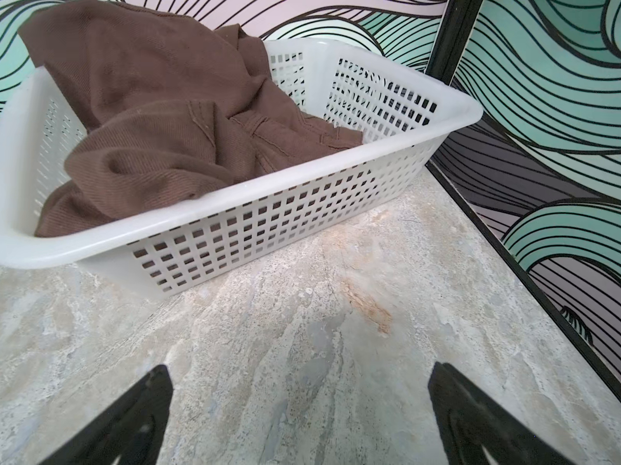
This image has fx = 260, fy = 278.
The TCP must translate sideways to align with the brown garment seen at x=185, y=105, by 8.0 centimetres to the left.
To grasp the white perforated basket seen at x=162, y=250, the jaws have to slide left.
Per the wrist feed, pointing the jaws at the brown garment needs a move up.
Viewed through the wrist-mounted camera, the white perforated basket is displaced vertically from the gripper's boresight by 0.8 centimetres up.
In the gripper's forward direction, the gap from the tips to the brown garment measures 14.1 centimetres.
